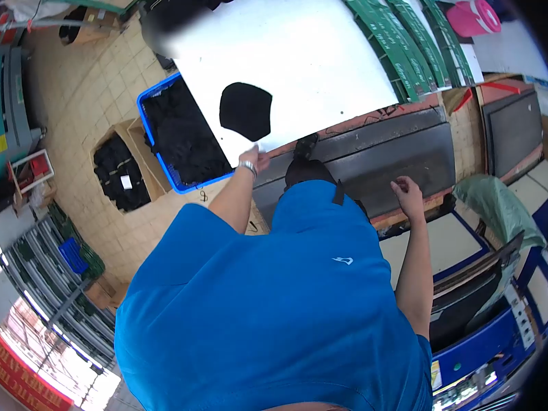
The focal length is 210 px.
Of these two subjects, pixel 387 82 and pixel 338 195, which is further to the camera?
pixel 387 82

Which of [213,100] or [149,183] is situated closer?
[213,100]

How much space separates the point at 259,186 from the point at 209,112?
2.766 ft

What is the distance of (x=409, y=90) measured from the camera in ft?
1.543

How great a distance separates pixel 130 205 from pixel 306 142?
4.130 ft

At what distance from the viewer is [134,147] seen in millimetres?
1019

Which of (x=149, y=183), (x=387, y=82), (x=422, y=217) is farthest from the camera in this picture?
(x=149, y=183)

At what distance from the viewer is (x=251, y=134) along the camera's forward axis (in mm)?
689

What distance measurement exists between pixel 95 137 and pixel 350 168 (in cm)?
232.1

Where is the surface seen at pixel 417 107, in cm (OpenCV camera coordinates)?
(93.7, -62.0, 100.9)

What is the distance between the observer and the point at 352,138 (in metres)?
1.210

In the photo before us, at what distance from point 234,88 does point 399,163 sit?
1178mm

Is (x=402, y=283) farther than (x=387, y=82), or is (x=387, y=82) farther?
(x=387, y=82)

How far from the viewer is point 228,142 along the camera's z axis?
2.346 ft

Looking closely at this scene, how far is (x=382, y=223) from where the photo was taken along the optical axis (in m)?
1.512

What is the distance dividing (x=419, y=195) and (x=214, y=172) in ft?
2.950

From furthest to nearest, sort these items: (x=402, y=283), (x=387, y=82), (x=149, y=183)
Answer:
(x=149, y=183)
(x=387, y=82)
(x=402, y=283)

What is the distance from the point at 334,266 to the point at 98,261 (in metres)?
3.280

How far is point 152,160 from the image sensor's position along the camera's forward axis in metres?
1.105

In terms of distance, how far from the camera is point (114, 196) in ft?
3.768

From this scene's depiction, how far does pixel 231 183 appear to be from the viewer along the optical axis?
1.561ft

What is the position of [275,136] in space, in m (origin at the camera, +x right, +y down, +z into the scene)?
(0.008, -0.234, 0.690)

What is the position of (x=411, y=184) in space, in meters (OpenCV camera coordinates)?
(0.377, -0.055, 0.481)
